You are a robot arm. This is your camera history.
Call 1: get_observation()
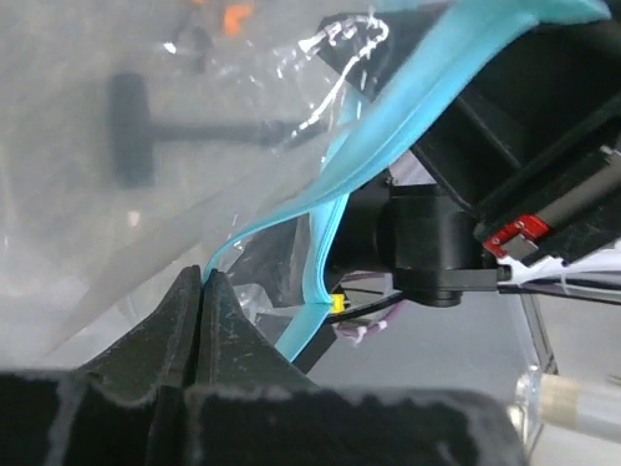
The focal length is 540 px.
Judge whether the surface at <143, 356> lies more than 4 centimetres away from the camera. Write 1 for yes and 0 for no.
1

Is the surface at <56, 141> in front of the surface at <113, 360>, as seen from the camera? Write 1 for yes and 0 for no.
0

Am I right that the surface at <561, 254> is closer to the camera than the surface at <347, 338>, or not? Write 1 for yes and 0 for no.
1

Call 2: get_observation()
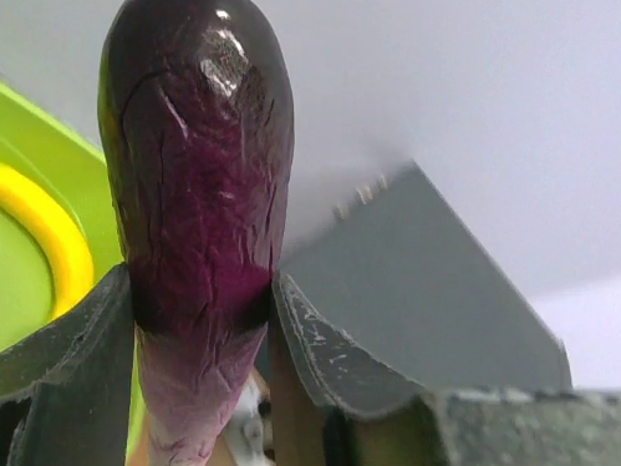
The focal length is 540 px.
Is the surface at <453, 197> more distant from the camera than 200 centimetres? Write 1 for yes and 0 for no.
0

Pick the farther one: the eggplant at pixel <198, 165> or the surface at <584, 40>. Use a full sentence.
Comparing the eggplant at pixel <198, 165> with the surface at <584, 40>, the object at greater depth is the surface at <584, 40>.

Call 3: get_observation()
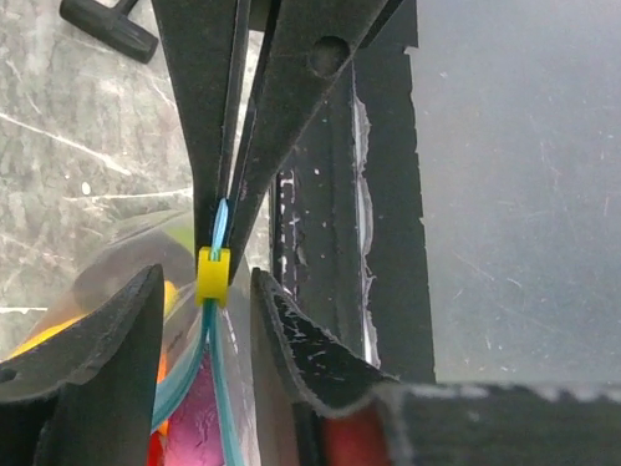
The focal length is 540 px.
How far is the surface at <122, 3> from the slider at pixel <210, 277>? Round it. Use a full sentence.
A straight line from the surface at <122, 3> to the slider at pixel <210, 277> would be 33 centimetres long.

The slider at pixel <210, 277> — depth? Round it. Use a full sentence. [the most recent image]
The distance between the lens and the slider at pixel <210, 277> is 14 centimetres.

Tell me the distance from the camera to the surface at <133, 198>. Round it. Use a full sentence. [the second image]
The photo places the surface at <133, 198> at a depth of 12 centimetres.

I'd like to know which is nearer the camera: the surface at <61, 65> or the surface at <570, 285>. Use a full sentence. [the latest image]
Depth-wise, of the surface at <61, 65> and the surface at <570, 285>, the nearer is the surface at <61, 65>.

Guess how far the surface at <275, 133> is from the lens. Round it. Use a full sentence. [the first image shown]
The camera is separated from the surface at <275, 133> by 44 centimetres.

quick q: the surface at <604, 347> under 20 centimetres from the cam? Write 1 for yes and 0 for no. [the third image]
0

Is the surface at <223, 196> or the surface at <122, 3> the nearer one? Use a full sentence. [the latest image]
Comparing how far the surface at <223, 196> and the surface at <122, 3> are from the camera, the nearer is the surface at <223, 196>.

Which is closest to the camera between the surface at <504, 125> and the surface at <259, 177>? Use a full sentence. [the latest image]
Of the surface at <504, 125> and the surface at <259, 177>, the one in front from the camera's view is the surface at <259, 177>.

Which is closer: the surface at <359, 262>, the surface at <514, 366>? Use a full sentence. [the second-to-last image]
Weighing the surface at <359, 262> against the surface at <514, 366> for camera distance, the nearer is the surface at <359, 262>.

